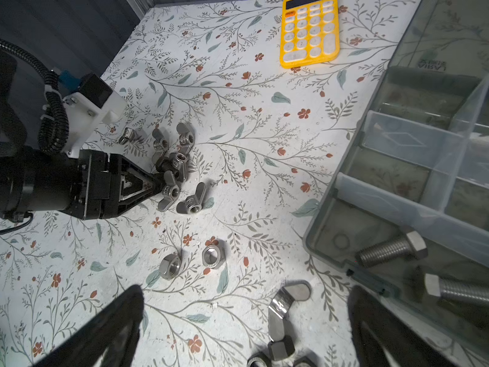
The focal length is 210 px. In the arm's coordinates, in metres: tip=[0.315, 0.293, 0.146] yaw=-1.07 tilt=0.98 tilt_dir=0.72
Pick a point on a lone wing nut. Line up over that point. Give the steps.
Lone wing nut: at (283, 305)
Going straight down, the gripper lands at: (282, 293)
Gap right in the image ≈ 0.001 m
Gap up in the image ≈ -0.009 m
Image right, in the arm's axes = (cos(yaw), sin(yaw)) = (cos(-1.07), sin(-1.07)) = (0.480, -0.877)
Image up, in the arm's axes = (-sin(yaw), cos(yaw)) = (0.877, 0.480)
Move = gap right * image right + gap up * image up = 0.001 * (0.480, -0.877) + (-0.009) * (0.877, 0.480) = (-0.007, -0.005) m
Goal = tip + move = (0.315, 0.293) + (-0.007, -0.005) = (0.308, 0.288) m
Length of the move = sqrt((-0.007)^2 + (-0.005)^2) = 0.009 m
Lined up already (within 0.02 m)? 0.009 < 0.02, so yes
